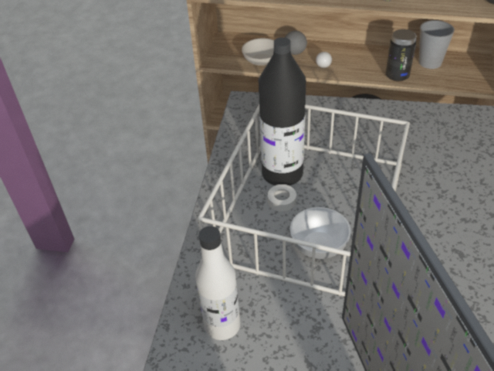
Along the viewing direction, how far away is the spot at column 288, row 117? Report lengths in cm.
102.9 cm
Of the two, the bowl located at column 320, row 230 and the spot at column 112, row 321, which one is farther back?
the spot at column 112, row 321
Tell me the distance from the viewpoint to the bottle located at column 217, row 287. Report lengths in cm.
81.1 cm
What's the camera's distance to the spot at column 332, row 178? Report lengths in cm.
116.6 cm
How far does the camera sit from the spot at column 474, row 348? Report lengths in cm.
43.3 cm
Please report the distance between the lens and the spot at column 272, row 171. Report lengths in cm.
113.3 cm
